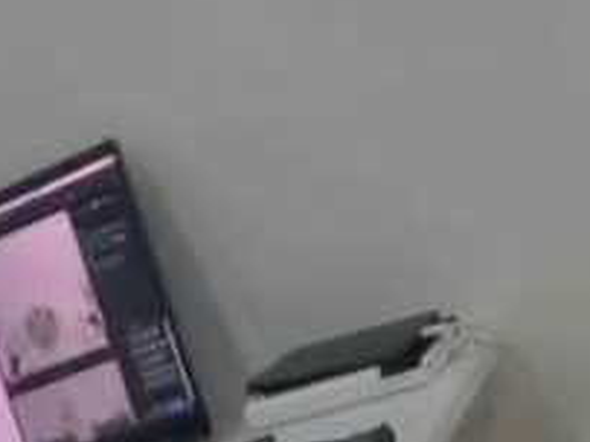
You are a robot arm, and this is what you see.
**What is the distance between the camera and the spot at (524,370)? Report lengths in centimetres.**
~73.6 centimetres.

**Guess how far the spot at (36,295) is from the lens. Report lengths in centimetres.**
~89.8 centimetres.

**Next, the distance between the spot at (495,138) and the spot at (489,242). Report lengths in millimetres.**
~82 millimetres.

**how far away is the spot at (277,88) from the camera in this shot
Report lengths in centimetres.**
~77.2 centimetres.

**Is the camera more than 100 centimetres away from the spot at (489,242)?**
No.

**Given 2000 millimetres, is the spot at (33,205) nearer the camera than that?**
Yes.

